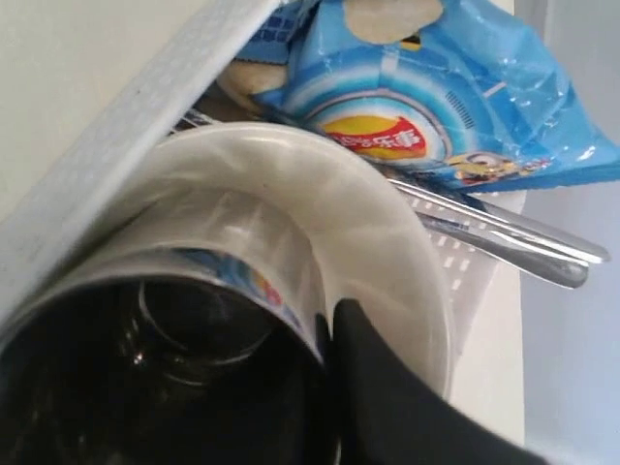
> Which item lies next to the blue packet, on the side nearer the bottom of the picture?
The metal utensils
> Tell me which of the point at (173, 329) and the spot at (289, 423) is more distant from the lens.
point at (173, 329)
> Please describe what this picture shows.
The picture shows a close-up view of pale round dishware, a blue snack packet and metal utensils, with a dark object in the foreground.
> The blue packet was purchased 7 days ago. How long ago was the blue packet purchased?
7 days ago
